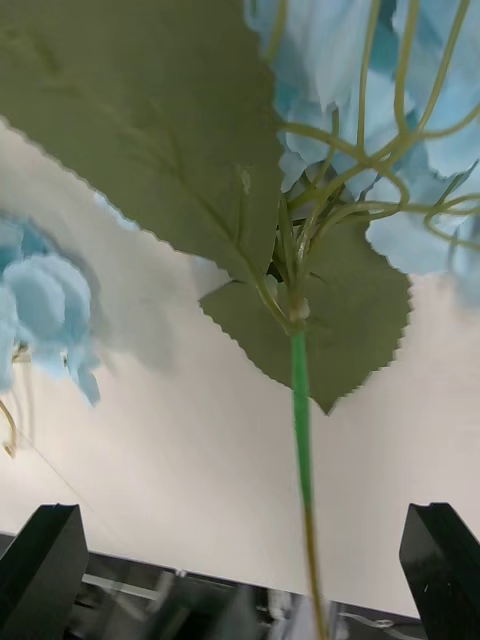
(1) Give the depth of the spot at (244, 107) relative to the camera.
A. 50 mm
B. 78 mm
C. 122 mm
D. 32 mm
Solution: B
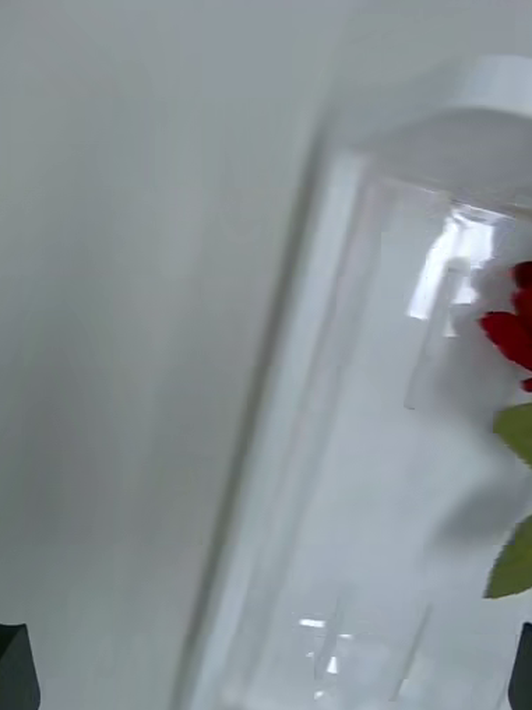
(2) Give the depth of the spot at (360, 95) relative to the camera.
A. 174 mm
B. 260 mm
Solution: B
